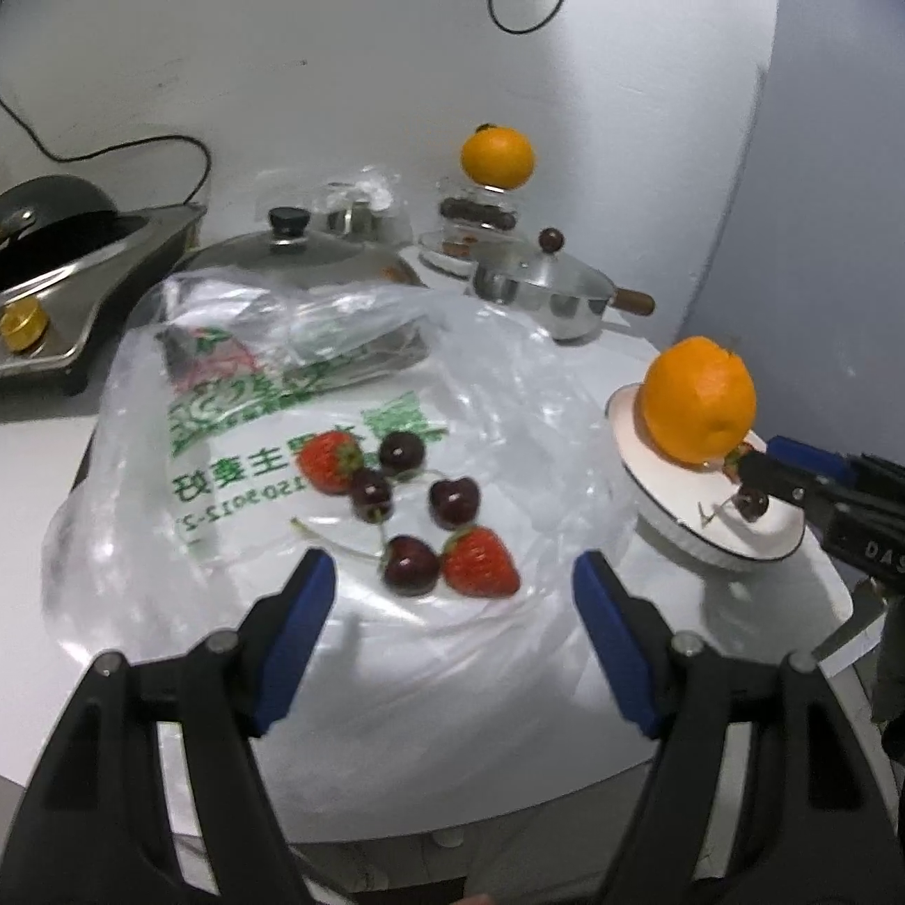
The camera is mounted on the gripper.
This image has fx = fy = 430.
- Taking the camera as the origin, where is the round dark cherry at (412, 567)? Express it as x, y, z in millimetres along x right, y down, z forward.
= [-17, 52, 186]
